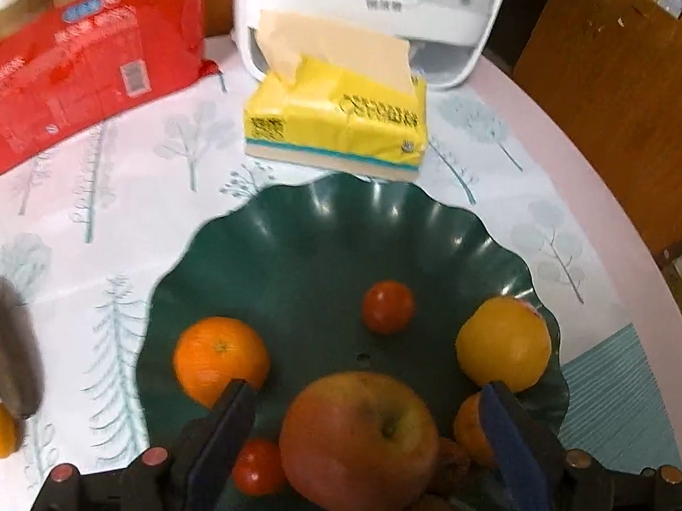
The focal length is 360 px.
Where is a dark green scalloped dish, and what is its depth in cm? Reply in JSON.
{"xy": [292, 262], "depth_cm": 21.2}
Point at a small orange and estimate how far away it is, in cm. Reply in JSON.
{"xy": [218, 351], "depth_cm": 14.8}
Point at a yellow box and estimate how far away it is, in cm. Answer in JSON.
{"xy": [334, 118], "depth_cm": 22.1}
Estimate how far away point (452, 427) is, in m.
0.183
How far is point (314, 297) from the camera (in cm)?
20.5
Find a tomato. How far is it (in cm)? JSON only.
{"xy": [389, 306], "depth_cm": 18.4}
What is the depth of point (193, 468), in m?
0.069
